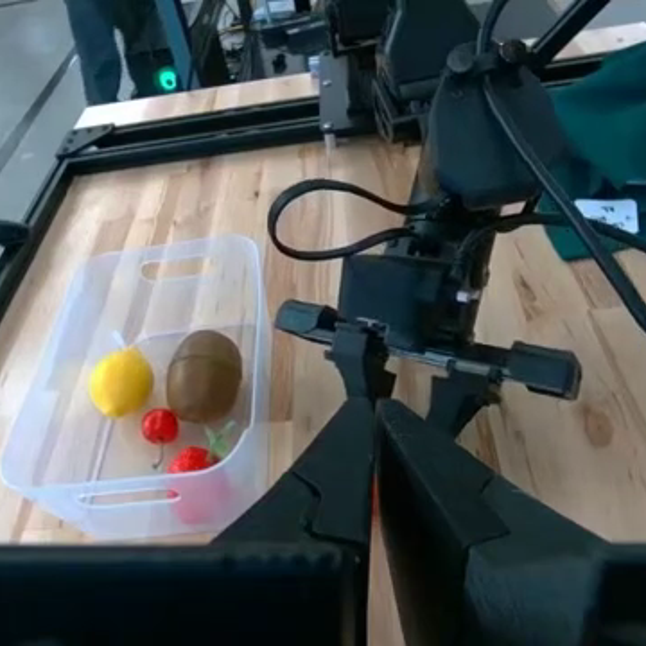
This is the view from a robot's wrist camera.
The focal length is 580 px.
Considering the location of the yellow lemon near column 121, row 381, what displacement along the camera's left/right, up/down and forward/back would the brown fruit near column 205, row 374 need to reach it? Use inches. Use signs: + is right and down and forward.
-2.6, +0.3, +0.9

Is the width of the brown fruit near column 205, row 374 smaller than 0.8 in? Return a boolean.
false

